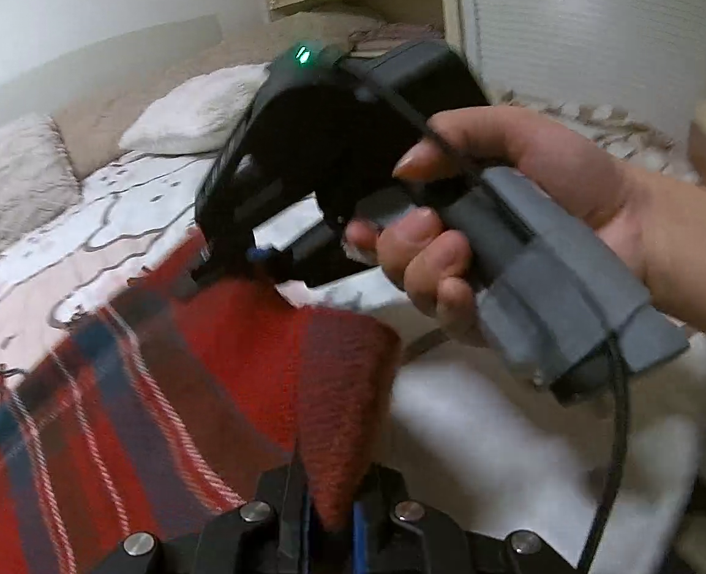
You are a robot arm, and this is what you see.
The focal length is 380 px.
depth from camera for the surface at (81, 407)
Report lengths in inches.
7.1 in
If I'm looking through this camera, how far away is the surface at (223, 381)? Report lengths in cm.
17.7 cm
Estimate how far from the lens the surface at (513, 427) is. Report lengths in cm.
17.8 cm
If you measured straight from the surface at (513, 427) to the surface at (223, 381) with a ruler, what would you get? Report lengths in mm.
155 mm
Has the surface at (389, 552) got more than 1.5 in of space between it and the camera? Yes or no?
yes
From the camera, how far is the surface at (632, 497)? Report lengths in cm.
13.6 cm
